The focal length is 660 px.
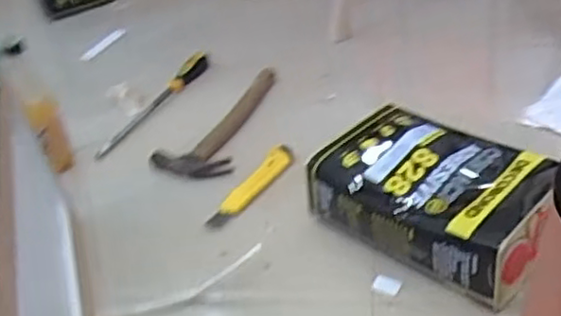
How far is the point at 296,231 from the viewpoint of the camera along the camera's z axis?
770 millimetres

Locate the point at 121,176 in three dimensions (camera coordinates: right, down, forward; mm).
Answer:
(-215, 25, 909)

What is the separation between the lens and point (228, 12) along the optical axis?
1408 millimetres

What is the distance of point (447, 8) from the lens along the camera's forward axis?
148.0 cm

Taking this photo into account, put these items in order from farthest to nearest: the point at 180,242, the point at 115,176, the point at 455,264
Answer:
1. the point at 115,176
2. the point at 180,242
3. the point at 455,264

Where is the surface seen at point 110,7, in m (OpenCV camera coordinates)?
(-0.366, -0.325, 1.440)

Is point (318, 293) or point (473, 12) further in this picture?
point (473, 12)

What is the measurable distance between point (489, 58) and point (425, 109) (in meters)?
0.197

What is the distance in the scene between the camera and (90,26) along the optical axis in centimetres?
144.2

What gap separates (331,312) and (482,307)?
0.492 feet

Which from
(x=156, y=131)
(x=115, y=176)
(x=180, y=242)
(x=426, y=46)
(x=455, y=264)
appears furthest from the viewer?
(x=426, y=46)

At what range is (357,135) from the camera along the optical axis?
752 mm

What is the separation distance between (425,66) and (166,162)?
73.4 centimetres

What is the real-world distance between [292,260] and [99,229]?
0.253 metres

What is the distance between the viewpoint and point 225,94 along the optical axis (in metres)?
1.133

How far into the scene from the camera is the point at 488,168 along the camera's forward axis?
0.701 meters

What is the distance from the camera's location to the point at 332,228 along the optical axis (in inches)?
29.68

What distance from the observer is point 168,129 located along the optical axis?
1.045m

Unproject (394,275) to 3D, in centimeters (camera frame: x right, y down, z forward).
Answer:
(11.9, 12.4, 69.1)

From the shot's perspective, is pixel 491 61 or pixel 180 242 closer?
pixel 180 242

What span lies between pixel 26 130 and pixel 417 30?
91.8 centimetres

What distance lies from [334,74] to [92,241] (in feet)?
1.583

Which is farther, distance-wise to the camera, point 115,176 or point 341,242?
point 115,176
